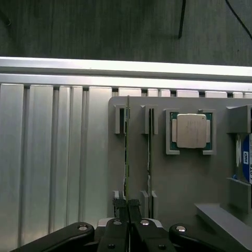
What's the distance to the cpu at pixel [190, 130] from the camera position? Answer in cm.
26.5

How far would I have to move to get from pixel [207, 132] to the slatted desk at pixel [17, 157] in a straight line? Answer in cm.
25.0

what depth is the slatted desk at pixel [17, 157] at
Answer in cm.
26.6

Depth-wise, how much farther is pixel [60, 198] than pixel [62, 236]? Answer in cm.
17.9

